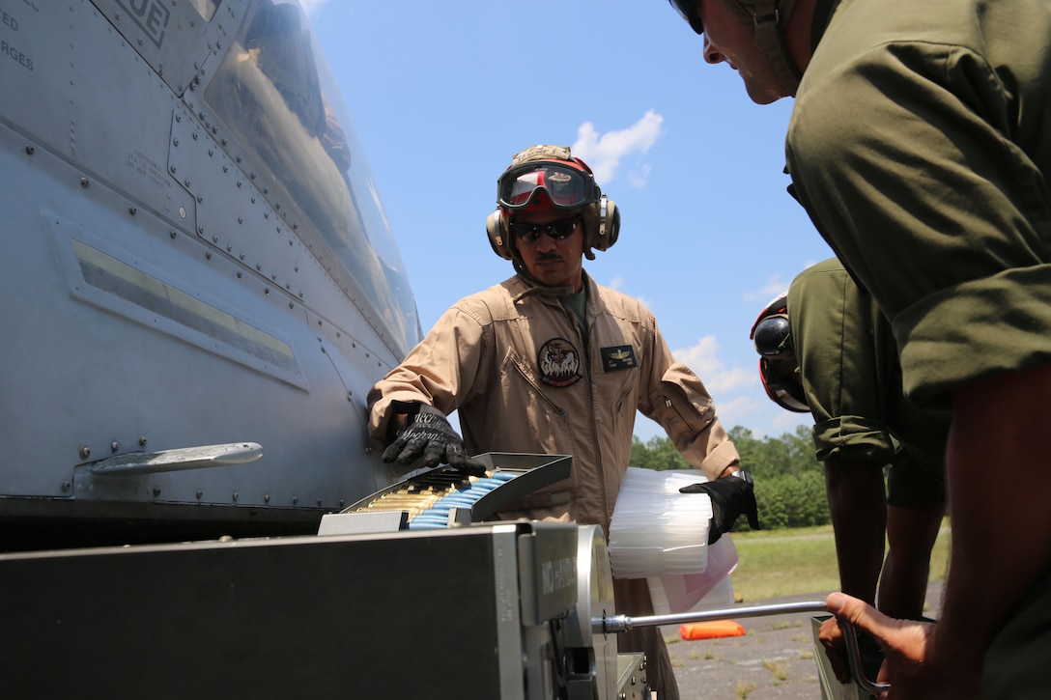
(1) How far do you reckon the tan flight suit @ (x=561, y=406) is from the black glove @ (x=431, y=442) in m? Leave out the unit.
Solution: 0.46
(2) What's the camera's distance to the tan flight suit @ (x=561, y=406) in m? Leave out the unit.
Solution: 2.68
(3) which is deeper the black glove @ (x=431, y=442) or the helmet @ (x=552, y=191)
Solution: helmet
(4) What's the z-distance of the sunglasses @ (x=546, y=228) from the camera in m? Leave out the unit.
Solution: 2.80
